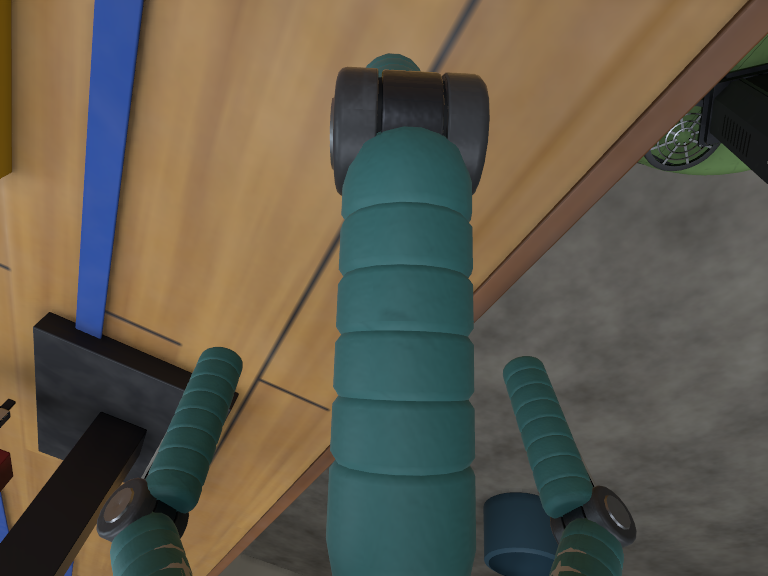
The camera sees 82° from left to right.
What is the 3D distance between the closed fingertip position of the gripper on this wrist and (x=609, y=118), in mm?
223

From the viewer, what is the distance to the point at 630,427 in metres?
1.763

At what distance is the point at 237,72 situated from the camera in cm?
28.7

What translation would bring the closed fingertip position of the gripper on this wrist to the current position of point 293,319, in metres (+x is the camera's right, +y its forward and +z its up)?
(-0.086, 0.296, -0.028)

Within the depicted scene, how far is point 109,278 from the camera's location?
0.431m

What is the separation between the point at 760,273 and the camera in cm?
125.1

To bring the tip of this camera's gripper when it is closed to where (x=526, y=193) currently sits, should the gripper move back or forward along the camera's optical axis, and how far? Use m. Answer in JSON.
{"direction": "forward", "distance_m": 0.178}

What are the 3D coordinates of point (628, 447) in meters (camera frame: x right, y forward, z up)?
(1.020, 1.846, -0.665)

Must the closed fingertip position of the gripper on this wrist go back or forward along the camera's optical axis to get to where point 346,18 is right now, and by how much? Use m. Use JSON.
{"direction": "forward", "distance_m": 0.127}

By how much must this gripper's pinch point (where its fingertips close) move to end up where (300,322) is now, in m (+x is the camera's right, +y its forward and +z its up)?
(-0.079, 0.297, -0.031)

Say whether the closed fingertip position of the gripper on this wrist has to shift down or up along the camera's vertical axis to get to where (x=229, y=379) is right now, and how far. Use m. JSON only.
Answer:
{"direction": "down", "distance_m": 0.026}

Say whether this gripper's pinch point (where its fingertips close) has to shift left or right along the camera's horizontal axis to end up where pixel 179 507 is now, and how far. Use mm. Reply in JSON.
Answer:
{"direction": "left", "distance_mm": 49}

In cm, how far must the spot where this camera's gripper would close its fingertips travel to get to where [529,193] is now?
21.6

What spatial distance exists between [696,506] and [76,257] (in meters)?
2.595

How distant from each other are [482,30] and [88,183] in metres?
0.316

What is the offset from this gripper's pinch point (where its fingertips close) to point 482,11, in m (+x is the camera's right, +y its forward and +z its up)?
(0.056, 0.115, 0.156)

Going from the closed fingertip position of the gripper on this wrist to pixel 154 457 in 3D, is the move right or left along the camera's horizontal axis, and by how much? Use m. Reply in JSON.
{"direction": "left", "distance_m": 0.059}

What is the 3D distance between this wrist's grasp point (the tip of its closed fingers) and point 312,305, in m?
0.288

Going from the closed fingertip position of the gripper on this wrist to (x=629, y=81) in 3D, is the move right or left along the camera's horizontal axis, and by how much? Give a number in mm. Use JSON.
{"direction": "right", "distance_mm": 144}

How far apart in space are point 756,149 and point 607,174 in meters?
0.571
